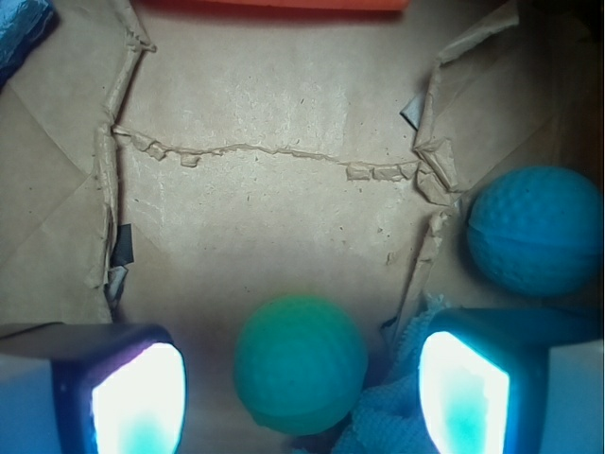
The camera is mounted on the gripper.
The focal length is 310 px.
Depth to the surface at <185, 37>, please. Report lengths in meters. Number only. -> 0.104
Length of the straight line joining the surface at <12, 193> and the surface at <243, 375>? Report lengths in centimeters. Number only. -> 10.2
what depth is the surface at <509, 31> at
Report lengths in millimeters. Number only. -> 102
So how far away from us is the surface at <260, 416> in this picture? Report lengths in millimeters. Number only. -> 81
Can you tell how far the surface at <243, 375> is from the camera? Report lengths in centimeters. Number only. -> 8.2
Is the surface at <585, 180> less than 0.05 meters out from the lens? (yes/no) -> no
